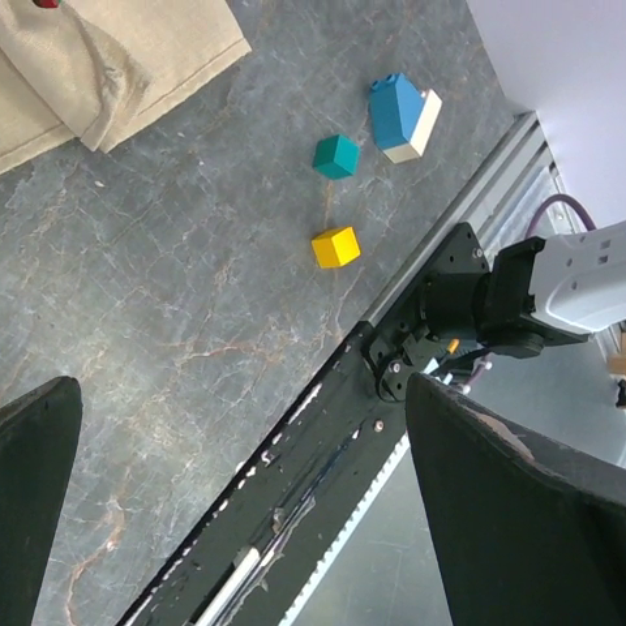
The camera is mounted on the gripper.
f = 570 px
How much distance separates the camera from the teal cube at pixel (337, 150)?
~17.8 inches
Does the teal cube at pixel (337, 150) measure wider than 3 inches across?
no
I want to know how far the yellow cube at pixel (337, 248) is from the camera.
~17.8 inches
